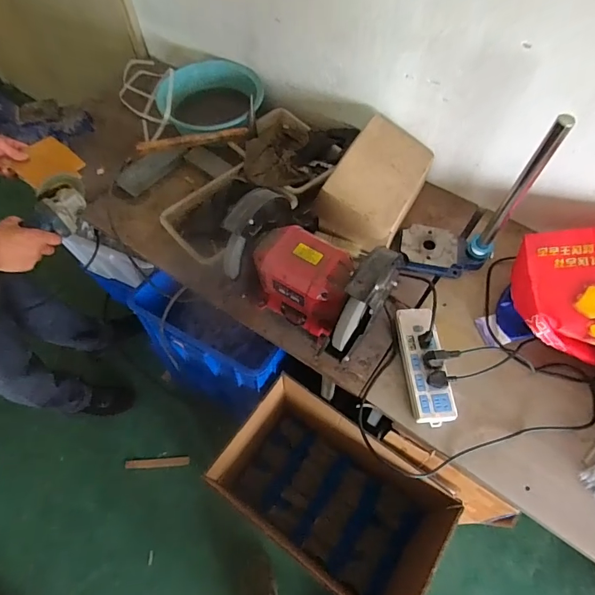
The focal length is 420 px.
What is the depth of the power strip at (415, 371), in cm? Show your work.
Edge pixels: (408, 309), (439, 426)
Real span: about 24.7 cm
Span in the image = sqrt((439 - 408)^2 + (426 - 309)^2) = 121 px
Distance from the camera = focal length * real span / span in the image = 420 * 24.7 / 121 = 85.7 cm
